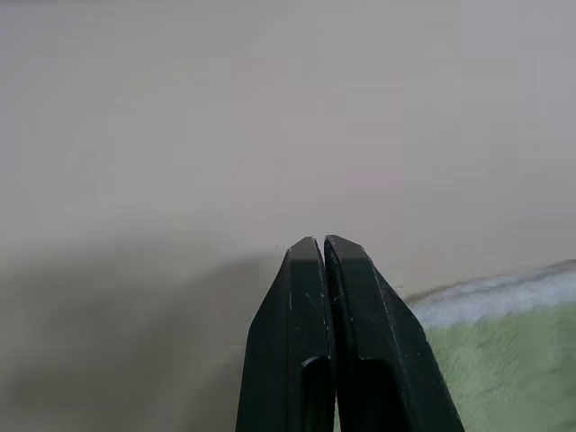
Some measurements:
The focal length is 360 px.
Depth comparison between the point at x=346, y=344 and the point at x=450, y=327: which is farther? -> The point at x=450, y=327.
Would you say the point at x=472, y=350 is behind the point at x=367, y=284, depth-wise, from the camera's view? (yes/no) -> Yes.
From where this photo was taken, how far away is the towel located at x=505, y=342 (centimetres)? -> 10.1 cm.
